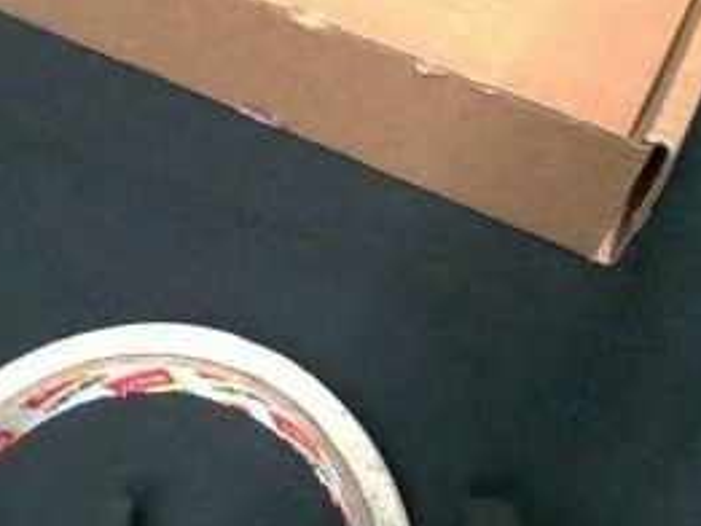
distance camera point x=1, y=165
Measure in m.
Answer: Roughly 0.22 meters from the viewpoint.
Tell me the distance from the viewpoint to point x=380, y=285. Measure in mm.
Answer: Approximately 212 millimeters.
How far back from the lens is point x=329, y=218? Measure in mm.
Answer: I'd estimate 220 millimeters.
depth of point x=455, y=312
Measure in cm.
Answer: Roughly 21 centimeters from the viewpoint.
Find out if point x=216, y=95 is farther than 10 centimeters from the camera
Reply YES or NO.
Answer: YES
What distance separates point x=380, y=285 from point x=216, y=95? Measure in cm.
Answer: Around 6 centimeters.
